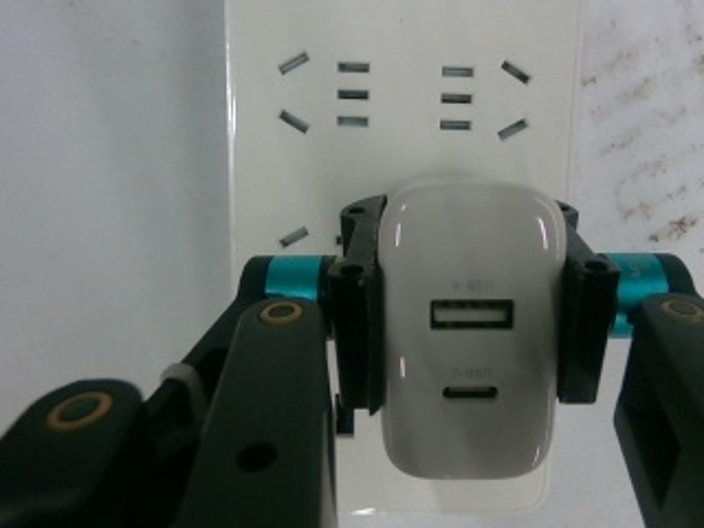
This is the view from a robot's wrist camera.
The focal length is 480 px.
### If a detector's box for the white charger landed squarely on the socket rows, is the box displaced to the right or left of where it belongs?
left

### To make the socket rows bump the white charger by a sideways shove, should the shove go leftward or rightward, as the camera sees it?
rightward

